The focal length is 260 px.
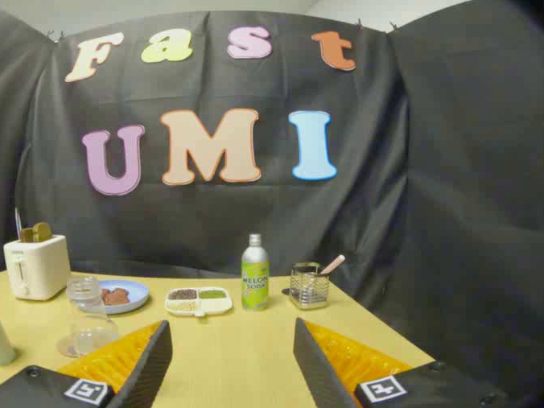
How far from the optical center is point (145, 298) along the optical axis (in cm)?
51.2

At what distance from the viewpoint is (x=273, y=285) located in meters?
0.74

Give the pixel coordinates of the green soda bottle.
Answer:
(255, 274)

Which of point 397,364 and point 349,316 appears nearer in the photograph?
point 397,364

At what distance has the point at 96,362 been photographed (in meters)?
0.07

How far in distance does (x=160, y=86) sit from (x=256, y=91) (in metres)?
0.40

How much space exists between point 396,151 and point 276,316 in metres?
0.79

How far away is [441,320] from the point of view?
2.148ft

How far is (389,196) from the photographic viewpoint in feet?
3.00

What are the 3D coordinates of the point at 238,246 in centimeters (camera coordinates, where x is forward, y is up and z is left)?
(93.2, -17.5, 11.9)

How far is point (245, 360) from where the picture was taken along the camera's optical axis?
0.34 meters

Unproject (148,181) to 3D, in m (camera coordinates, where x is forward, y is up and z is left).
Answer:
(0.908, 0.103, 0.457)

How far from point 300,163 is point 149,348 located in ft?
2.92

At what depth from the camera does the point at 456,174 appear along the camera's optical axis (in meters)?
0.70

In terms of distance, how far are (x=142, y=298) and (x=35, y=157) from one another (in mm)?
1005

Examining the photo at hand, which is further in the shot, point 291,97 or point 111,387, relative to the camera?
point 291,97

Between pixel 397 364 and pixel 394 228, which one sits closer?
pixel 397 364

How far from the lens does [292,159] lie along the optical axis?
0.94 meters

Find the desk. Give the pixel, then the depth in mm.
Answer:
(234,404), 227 mm
